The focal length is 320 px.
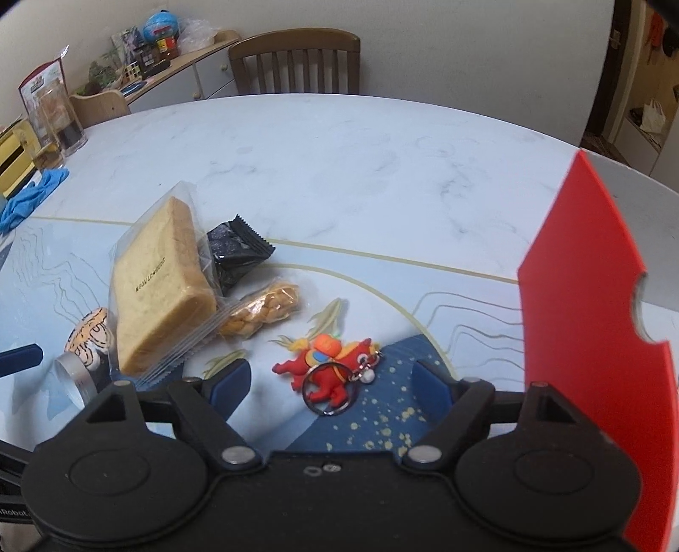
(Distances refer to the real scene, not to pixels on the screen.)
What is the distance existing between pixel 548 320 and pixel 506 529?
143 millimetres

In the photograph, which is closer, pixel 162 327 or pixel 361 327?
pixel 162 327

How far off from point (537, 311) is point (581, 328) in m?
0.053

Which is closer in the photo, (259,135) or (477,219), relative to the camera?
(477,219)

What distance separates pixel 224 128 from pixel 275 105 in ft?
0.273

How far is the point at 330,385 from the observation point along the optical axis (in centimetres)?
15.7

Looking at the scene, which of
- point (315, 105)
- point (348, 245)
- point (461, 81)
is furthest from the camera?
point (461, 81)

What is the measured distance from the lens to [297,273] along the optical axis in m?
0.212

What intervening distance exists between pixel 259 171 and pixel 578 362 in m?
0.295

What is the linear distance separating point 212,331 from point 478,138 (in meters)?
0.339

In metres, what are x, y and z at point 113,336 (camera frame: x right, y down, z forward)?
(-0.140, 0.029, 0.165)

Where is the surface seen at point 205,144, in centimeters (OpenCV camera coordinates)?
(-15.8, -18.1, 33.7)

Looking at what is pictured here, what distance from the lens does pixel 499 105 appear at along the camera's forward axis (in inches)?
32.51

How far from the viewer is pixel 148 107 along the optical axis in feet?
1.849

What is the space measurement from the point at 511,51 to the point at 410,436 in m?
1.097

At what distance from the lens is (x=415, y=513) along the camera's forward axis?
0.042 metres

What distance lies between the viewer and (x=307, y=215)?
245 mm

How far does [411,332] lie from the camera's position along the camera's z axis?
181 millimetres

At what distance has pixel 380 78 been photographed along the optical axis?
871 mm

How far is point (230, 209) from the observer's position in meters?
0.257

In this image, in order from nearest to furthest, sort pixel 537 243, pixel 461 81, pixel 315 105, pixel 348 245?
1. pixel 537 243
2. pixel 348 245
3. pixel 315 105
4. pixel 461 81

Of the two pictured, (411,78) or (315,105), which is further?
(411,78)

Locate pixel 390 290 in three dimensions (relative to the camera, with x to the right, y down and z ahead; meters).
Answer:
(0.036, 0.000, 0.199)
